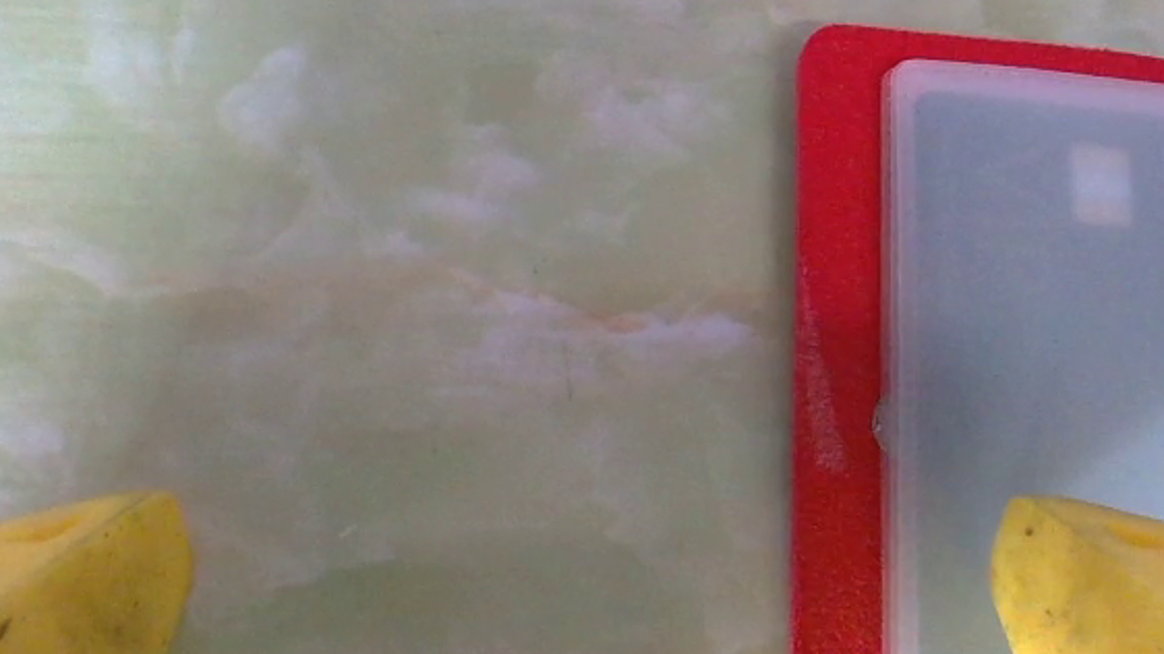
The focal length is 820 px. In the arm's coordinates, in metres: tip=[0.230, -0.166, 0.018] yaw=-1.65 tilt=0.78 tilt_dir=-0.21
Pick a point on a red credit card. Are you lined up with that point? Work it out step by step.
Red credit card: at (848, 63)
Spot straight below the gripper: (580, 484)
Gap right in the picture ≈ 0.038 m
Gap up in the picture ≈ 0.058 m
Picture right, in the arm's axes = (cos(yaw), sin(yaw)) = (cos(-1.65), sin(-1.65)) = (-0.079, -0.997)
Picture up, in the arm's axes = (-sin(yaw), cos(yaw)) = (0.997, -0.079)
Move = gap right * picture right + gap up * picture up = 0.038 * (-0.079, -0.997) + 0.058 * (0.997, -0.079) = (0.055, -0.042) m
New position = tip + move = (0.230, -0.166) + (0.055, -0.042) = (0.285, -0.208) m
Length of the move = sqrt(0.055^2 + (-0.042)^2) = 0.069 m
Lined up (within 0.02 m)? 0.069 >= 0.02, so no
